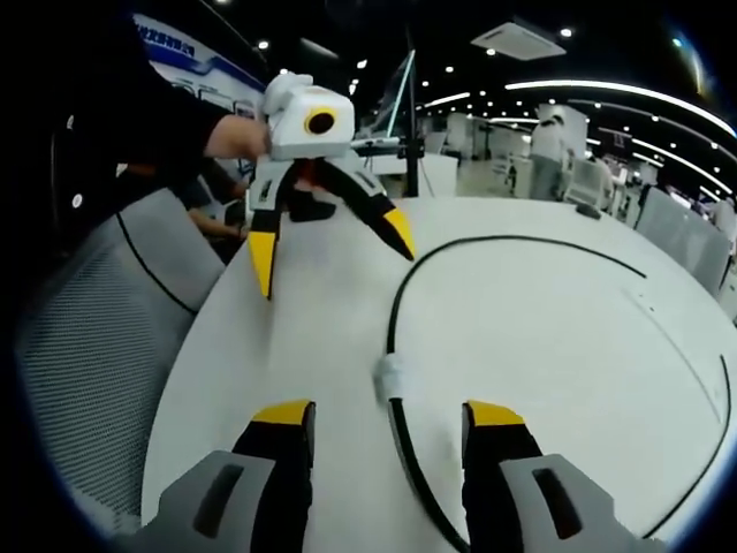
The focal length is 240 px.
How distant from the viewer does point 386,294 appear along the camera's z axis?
24.9 centimetres

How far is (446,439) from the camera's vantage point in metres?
0.12

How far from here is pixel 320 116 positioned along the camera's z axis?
0.521 feet

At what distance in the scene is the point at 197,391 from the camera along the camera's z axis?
145 millimetres

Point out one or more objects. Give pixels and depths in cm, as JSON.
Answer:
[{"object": "gland", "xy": [389, 376], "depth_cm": 16.6}]

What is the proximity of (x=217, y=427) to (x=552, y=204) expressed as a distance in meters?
0.91

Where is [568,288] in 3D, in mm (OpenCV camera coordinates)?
(242, 4, 240)

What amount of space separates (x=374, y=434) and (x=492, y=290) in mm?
192

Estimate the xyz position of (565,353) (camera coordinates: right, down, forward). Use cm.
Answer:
(16.6, 5.9, 16.2)

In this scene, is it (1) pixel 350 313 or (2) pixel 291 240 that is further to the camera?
(2) pixel 291 240

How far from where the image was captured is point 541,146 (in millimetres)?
2329

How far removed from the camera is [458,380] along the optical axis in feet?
0.52

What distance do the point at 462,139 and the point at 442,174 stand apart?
3.92m

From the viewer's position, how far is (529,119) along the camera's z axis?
354.8 cm

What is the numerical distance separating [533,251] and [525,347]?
21.8 cm

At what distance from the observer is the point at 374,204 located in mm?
212

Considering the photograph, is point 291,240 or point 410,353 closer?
point 410,353

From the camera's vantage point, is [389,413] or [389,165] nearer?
[389,413]
